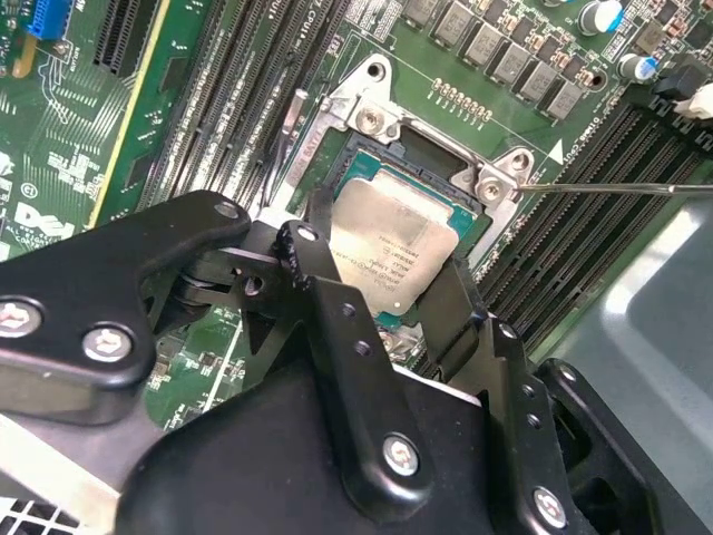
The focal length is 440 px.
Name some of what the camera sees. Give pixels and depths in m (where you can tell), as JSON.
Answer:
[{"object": "cpu", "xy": [401, 251], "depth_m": 0.143}, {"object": "processor socket", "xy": [373, 116], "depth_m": 0.136}, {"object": "thin metal lever", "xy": [603, 188]}]

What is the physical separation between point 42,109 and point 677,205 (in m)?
0.217

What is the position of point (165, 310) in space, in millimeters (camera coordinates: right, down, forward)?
(-41, 10, 95)

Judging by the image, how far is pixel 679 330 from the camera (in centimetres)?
14.4

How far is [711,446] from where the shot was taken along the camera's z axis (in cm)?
12.1

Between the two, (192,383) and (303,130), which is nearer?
(303,130)

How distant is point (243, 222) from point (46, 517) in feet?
0.707

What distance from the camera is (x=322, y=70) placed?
0.133 metres

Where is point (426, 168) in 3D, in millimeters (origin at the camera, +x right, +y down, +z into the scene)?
(24, -32, 147)

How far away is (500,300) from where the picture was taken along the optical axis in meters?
0.171

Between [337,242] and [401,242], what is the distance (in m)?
0.021

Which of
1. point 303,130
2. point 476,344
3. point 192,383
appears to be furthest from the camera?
point 192,383

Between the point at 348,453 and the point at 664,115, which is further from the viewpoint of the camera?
the point at 664,115

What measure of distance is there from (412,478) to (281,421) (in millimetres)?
20

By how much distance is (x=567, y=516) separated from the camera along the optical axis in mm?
67

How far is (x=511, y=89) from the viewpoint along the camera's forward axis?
137 mm

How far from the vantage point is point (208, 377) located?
0.609ft

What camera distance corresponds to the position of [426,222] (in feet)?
0.457
